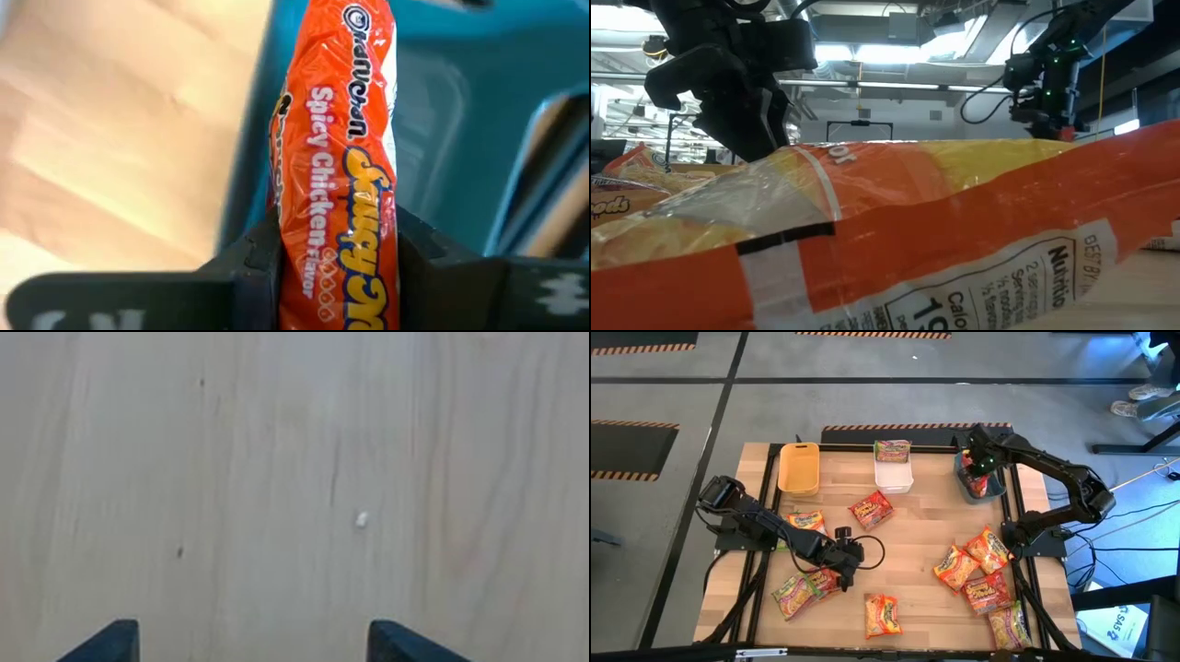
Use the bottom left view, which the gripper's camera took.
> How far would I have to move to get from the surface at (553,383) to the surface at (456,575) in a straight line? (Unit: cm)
5.6 cm
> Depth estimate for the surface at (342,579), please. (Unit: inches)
6.4 in
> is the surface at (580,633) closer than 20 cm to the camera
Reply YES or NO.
YES
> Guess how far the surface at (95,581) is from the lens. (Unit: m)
0.162 m
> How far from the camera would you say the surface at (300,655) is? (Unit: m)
0.158 m
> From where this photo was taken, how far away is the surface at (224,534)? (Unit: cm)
16.5 cm
